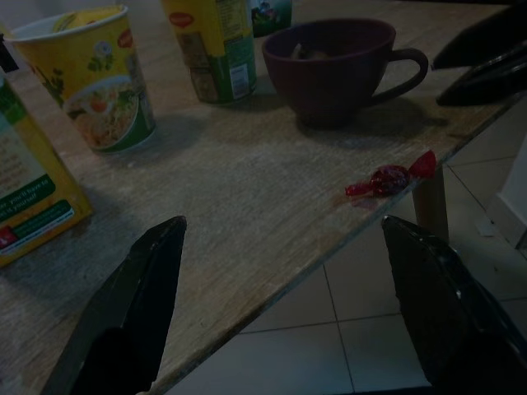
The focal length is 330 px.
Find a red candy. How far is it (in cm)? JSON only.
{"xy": [390, 178], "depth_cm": 22.5}
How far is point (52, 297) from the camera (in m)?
0.195
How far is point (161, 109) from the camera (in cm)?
38.2
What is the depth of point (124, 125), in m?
0.299
